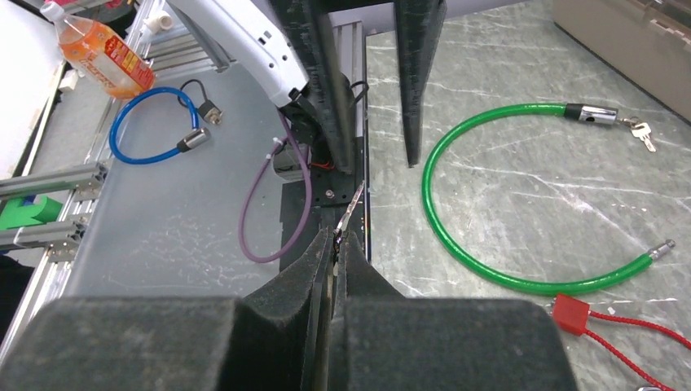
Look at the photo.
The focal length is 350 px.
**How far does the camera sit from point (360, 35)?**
around 668 millimetres

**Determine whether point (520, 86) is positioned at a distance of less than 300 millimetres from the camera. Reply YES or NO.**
NO

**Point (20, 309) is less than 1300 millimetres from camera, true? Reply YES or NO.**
YES

